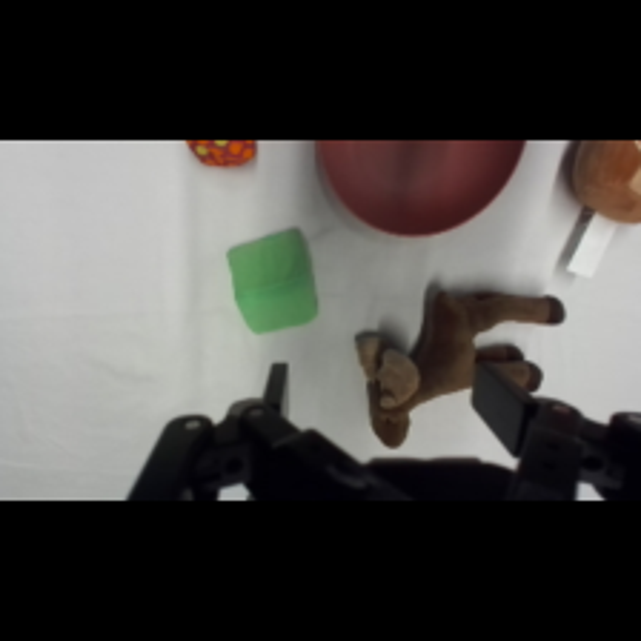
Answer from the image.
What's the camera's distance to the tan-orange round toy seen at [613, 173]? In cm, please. 29.1 cm
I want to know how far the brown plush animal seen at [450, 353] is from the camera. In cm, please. 35.9 cm
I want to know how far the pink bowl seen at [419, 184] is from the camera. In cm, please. 35.1 cm
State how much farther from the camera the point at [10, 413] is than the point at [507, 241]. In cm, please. 6.3 cm
